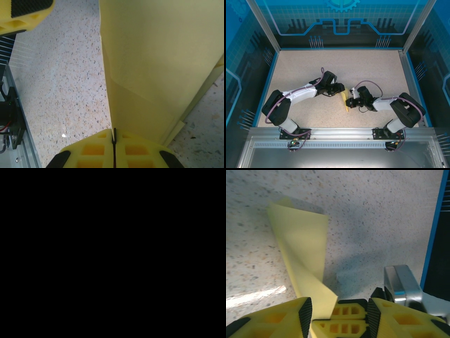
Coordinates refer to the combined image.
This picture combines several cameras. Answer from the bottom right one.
**Question:** Quick one: lateral offset from the jaws to the paper plane seen at (301, 247)?
A) left by 0.047 metres
B) right by 0.047 metres
**Answer:** A) left by 0.047 metres

**Question:** Estimate how much forward motion is left before the fingertips come level with the paper plane seen at (301, 247).
A) 0.267 metres
B) 0.121 metres
C) 0.081 metres
D) 0.179 metres
**Answer:** C) 0.081 metres

